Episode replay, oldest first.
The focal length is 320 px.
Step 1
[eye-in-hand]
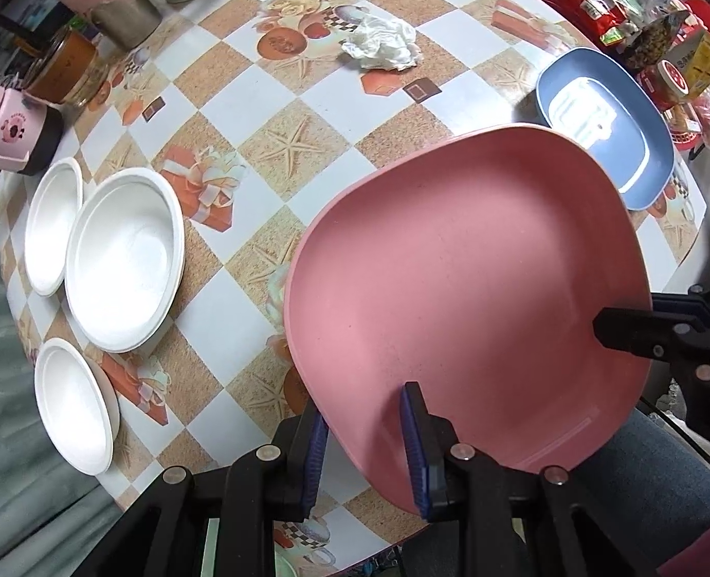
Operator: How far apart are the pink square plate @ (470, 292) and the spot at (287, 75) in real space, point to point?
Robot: That's roughly 236 millimeters.
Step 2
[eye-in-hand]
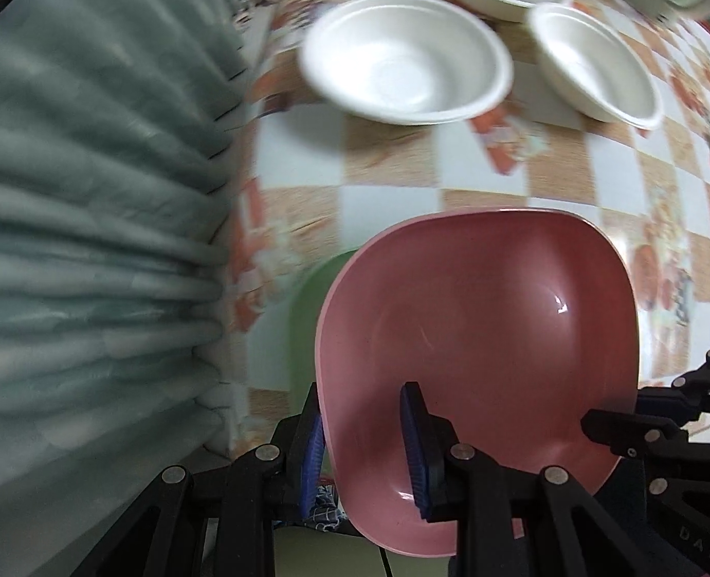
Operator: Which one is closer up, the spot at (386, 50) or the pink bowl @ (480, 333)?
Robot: The pink bowl @ (480, 333) is closer to the camera.
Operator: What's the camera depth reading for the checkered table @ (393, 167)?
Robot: The checkered table @ (393, 167) sits about 200 millimeters away.
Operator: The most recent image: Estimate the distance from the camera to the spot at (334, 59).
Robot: Estimated at 182 millimeters.
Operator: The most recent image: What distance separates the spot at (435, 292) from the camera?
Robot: I'd estimate 128 millimeters.
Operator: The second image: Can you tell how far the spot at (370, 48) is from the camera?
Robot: 197 millimeters, roughly.
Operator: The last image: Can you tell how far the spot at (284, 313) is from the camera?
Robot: That's 200 millimeters.
